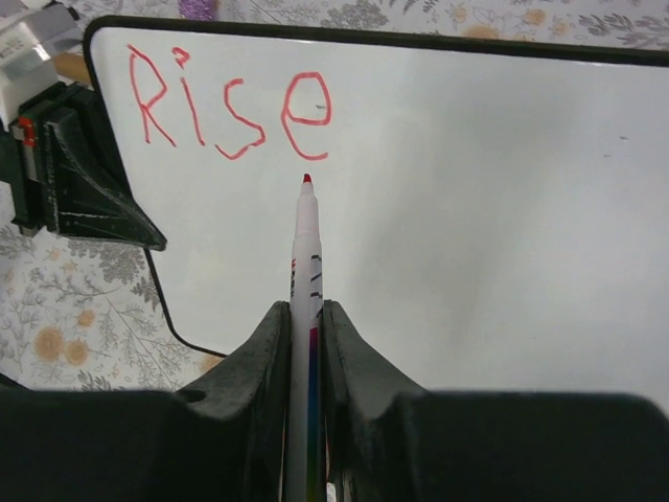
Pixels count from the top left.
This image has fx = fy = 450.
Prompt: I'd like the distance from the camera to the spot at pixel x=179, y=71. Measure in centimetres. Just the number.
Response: 25.9

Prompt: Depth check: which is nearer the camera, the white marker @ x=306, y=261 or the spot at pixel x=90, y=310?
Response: white marker @ x=306, y=261

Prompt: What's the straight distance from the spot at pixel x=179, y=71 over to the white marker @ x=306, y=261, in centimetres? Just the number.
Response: 18.0

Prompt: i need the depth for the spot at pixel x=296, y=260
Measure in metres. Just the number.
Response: 0.143

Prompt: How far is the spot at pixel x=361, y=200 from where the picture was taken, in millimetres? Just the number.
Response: 273

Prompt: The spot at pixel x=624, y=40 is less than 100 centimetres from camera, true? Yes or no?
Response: Yes.

